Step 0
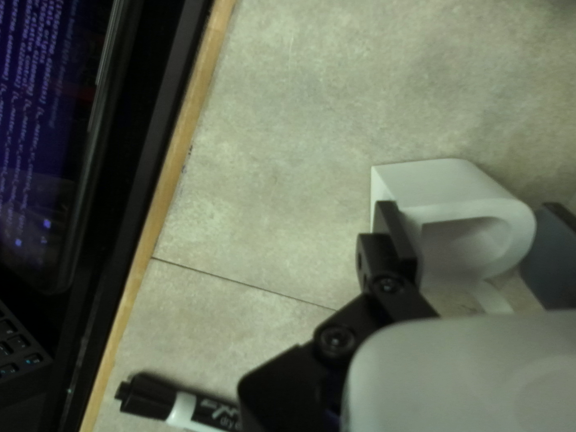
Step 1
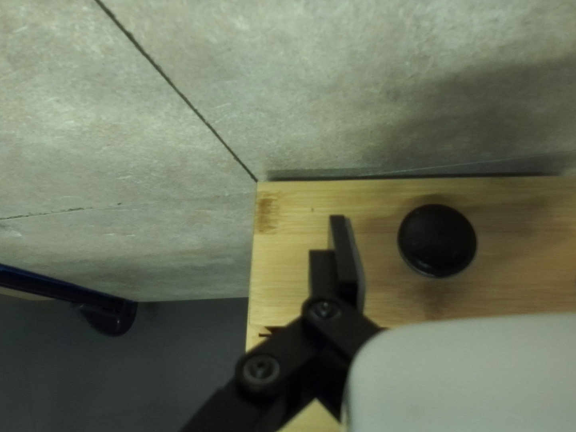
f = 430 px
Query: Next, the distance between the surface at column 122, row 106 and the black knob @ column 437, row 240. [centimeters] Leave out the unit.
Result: 14.4
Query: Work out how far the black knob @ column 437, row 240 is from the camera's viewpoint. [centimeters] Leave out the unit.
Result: 18.9
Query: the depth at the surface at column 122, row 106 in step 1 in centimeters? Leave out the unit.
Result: 17.1
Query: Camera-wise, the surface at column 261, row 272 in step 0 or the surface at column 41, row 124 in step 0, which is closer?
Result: surface at column 41, row 124 in step 0
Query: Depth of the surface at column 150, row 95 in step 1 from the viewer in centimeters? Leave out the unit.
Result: 16.3
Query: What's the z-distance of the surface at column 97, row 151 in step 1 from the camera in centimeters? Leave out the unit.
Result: 20.6
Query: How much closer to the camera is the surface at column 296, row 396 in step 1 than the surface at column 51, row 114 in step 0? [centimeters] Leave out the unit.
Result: 5.1
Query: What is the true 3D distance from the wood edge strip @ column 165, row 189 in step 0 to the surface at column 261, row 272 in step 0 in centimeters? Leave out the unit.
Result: 5.9
